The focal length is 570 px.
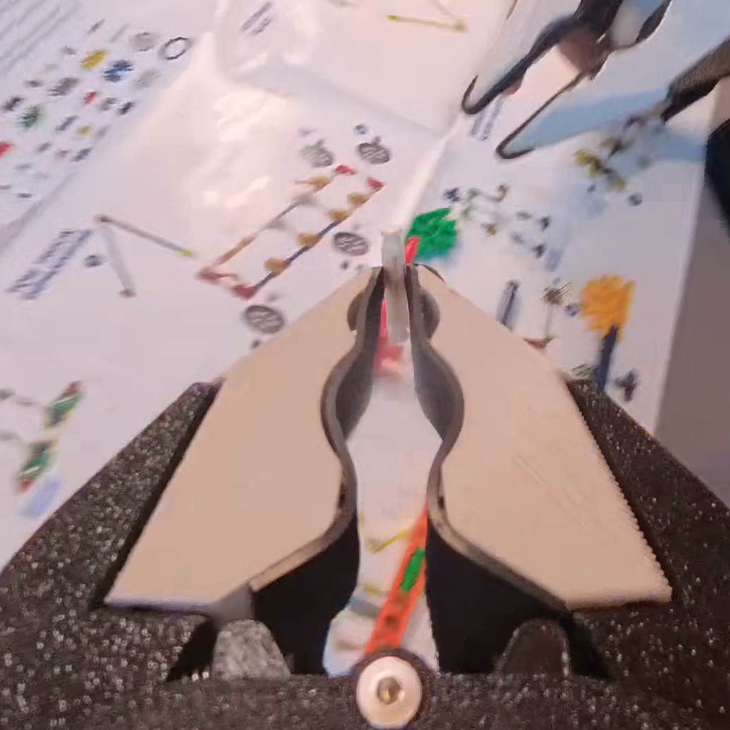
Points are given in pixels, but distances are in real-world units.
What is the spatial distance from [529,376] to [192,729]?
0.227 ft

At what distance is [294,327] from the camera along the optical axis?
11.4 cm

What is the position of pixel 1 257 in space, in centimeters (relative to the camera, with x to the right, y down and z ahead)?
(-15.1, -4.7, 24.8)

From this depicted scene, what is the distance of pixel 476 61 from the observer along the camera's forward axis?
324 millimetres

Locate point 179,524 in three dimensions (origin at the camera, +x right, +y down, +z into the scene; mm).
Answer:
(-23, 20, 75)

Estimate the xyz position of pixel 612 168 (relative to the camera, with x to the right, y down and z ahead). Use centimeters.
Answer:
(14.2, -11.2, 30.5)

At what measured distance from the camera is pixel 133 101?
286 millimetres

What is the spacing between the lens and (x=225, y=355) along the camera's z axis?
243 mm

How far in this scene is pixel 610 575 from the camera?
6.6 centimetres

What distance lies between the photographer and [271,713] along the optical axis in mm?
53

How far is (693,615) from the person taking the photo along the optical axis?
0.062 meters

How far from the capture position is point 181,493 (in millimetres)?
79

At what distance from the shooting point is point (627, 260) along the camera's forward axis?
28.4cm
